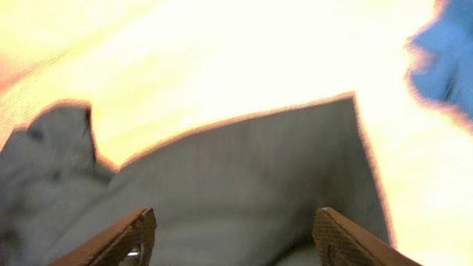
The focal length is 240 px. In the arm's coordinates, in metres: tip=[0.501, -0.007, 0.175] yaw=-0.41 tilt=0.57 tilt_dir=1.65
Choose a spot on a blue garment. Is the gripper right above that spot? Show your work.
Blue garment: pixel (444, 83)
Where the gripper would land: (281, 173)
Error right in the image ~ 0.150 m
Error up in the image ~ 0.088 m
Image right, in the arm's axes = (cos(yaw), sin(yaw)) = (cos(-0.41), sin(-0.41)) = (0.917, -0.399)
Image up, in the arm's axes = (-sin(yaw), cos(yaw)) = (0.399, 0.917)
Move = error right * image right + error up * image up = 0.150 * (0.917, -0.399) + 0.088 * (0.399, 0.917) = (0.173, 0.021) m
New position = tip + move = (0.501, -0.007) + (0.173, 0.021) = (0.674, 0.014) m
Distance to move = sqrt(0.173**2 + 0.021**2) = 0.174 m
Lined up (within 0.02 m)? 0.174 >= 0.02, so no
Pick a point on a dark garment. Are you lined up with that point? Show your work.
Dark garment: pixel (235, 185)
Where the gripper would land: (281, 173)
Error right in the image ~ -0.054 m
Error up in the image ~ -0.015 m
Image right, in the arm's axes = (cos(yaw), sin(yaw)) = (cos(-0.41), sin(-0.41)) = (0.917, -0.399)
Image up, in the arm's axes = (-sin(yaw), cos(yaw)) = (0.399, 0.917)
Move = error right * image right + error up * image up = -0.054 * (0.917, -0.399) + (-0.015) * (0.399, 0.917) = (-0.056, 0.008) m
New position = tip + move = (0.501, -0.007) + (-0.056, 0.008) = (0.445, 0.001) m
Distance to move = sqrt((-0.056)**2 + 0.008**2) = 0.057 m
Lined up (within 0.02 m)? 0.057 >= 0.02, so no
